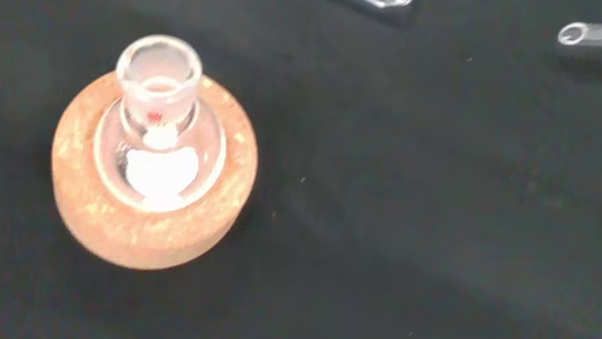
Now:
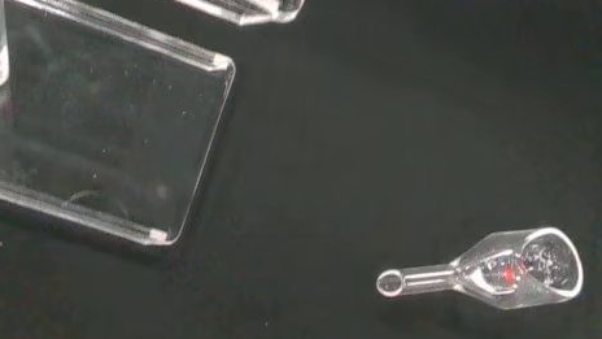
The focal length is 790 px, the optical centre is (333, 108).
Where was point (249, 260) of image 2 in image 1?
[457, 20]
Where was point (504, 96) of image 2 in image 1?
out of view
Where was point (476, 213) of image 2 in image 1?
out of view
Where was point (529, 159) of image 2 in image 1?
out of view
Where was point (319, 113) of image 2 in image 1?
out of view
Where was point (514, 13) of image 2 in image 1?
out of view
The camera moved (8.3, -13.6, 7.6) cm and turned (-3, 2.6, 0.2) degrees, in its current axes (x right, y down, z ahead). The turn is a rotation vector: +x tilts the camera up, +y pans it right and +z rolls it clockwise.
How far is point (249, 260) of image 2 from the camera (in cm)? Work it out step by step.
Same point in image 1: (457, 20)
Lens distortion: small
With the camera's turn undone = (457, 20) rotated by (3, -2.6, -0.2) degrees = (421, -22)
Disparity in y = -22 - 260 = -282 px
Pixels from centre = -22 - 108 = -130 px
Depth = (focal length * move down - pixels from centre * move ahead) / disparity = (790 * (-13.6) - (-130) * 7.6) / (-282) = (-10744 - (-988)) / (-282) = -9756 / (-282) = 34.6 cm
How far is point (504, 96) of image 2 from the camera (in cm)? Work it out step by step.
Same point in image 1: out of view, so can't triangulate
Estimated depth: about 42.6 cm
